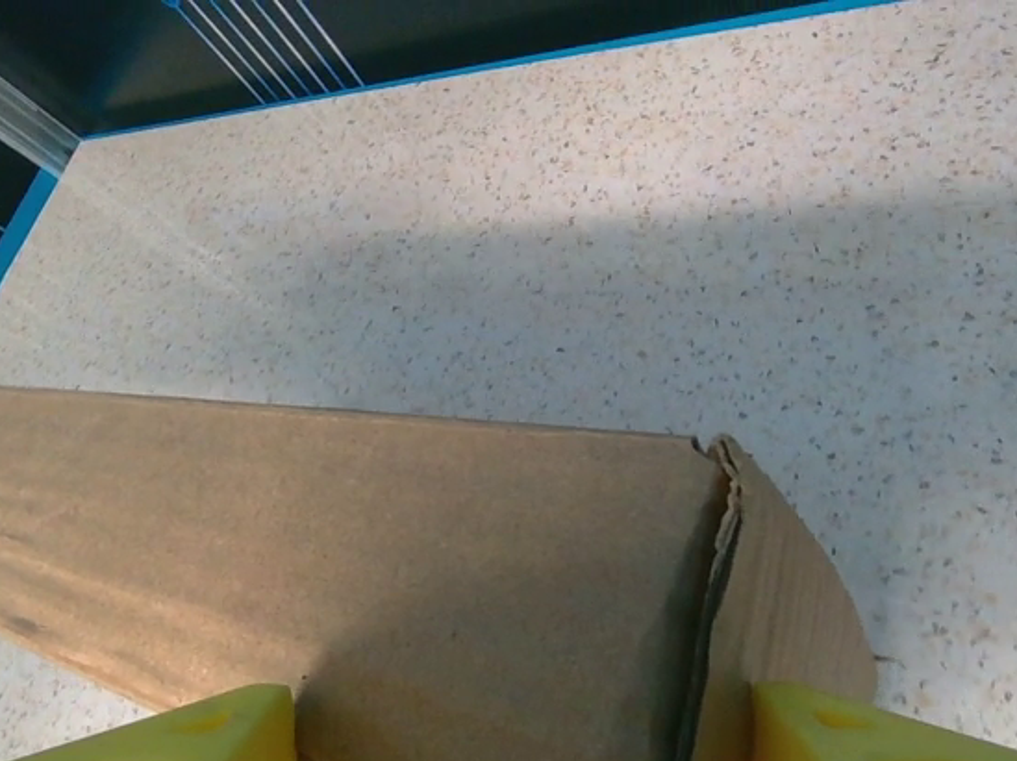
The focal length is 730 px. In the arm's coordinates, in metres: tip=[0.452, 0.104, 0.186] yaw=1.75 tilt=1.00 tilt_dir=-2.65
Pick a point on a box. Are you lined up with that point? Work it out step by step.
Box: at (525, 621)
Spot straight below the gripper: (515, 721)
Offset right in the image ≈ 0.008 m
Offset up in the image ≈ 0.009 m
Image right, in the arm's axes = (cos(yaw), sin(yaw)) = (cos(1.75), sin(1.75)) = (-0.178, 0.984)
Image up, in the arm's axes = (-sin(yaw), cos(yaw)) = (-0.984, -0.178)
Move = offset right × image right + offset up × image up = 0.008 × (-0.178, 0.984) + 0.009 × (-0.984, -0.178) = (-0.010, 0.006) m
New position = tip + move = (0.452, 0.104) + (-0.010, 0.006) = (0.442, 0.110) m
Distance to move = √((-0.010)² + 0.006²) = 0.012 m
Lined up (within 0.02 m)? 0.012 < 0.02, so yes
